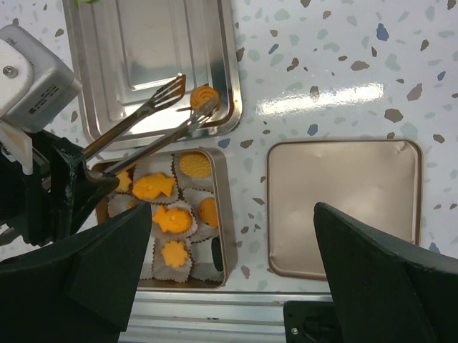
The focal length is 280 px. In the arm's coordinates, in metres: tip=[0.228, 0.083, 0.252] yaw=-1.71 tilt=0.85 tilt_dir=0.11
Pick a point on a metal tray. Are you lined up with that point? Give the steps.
Metal tray: pixel (369, 179)
Going straight down, the gripper lands at: (281, 179)
Error right in the image ≈ 0.110 m
Error up in the image ≈ 0.002 m
Image right, in the arm's axes = (cos(yaw), sin(yaw)) = (cos(-1.71), sin(-1.71)) = (-0.139, -0.990)
Image up, in the arm's axes = (-sin(yaw), cos(yaw)) = (0.990, -0.139)
Move = error right · image right + error up · image up = 0.110 · (-0.139, -0.990) + 0.002 · (0.990, -0.139) = (-0.013, -0.109) m
Goal = tip + move = (0.228, 0.083) + (-0.013, -0.109) = (0.215, -0.026) m
Distance to move = √((-0.013)² + (-0.109)²) = 0.110 m
Lined up (within 0.02 m)? 0.110 ≥ 0.02, so no
